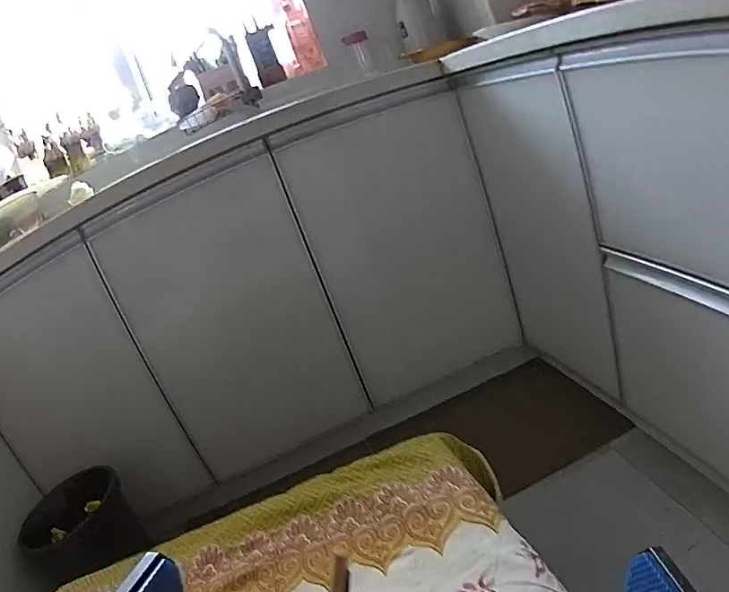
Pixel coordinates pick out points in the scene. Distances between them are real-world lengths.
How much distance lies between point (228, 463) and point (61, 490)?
0.39m

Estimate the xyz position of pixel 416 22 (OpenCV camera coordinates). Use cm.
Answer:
(13.3, -79.9, 146.0)

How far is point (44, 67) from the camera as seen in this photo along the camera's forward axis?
1442mm

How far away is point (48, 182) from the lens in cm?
122.1

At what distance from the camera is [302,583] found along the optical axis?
1.725 ft

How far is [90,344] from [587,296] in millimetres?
976

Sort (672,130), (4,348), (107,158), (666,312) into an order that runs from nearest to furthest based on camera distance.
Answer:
(672,130)
(666,312)
(4,348)
(107,158)

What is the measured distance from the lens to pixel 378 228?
1148 millimetres

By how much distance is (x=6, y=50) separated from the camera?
139.9cm

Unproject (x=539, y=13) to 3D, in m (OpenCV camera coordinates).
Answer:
(0.420, -0.745, 1.237)

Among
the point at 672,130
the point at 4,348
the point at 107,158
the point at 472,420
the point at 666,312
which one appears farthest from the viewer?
the point at 107,158

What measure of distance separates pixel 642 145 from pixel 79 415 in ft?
3.79

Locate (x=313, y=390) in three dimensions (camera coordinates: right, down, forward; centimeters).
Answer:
(-11.3, 20.5, 119.7)

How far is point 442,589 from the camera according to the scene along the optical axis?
18.10 inches

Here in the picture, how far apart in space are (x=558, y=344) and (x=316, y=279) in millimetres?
533

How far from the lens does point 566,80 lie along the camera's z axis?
749 millimetres

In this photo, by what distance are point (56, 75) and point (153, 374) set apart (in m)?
1.09

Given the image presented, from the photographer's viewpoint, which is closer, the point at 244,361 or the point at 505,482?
the point at 505,482

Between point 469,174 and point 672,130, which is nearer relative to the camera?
point 672,130

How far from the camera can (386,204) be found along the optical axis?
3.740ft

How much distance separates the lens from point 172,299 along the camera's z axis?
1.07 meters

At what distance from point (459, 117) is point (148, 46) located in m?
1.02
